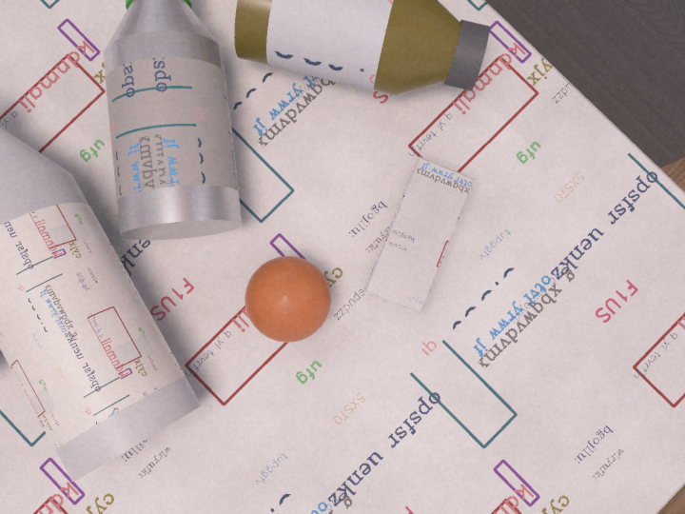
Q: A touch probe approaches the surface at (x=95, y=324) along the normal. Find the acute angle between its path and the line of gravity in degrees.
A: 33
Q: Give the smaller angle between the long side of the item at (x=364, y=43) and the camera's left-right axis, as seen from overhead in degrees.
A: 14
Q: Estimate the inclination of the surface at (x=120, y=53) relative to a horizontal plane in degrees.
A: 31
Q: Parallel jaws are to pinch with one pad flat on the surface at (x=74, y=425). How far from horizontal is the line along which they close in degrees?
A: 73
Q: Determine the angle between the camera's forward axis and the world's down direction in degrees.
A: 5
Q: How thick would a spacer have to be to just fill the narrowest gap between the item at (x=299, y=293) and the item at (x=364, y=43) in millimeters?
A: 85
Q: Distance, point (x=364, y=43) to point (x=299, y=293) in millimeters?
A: 113
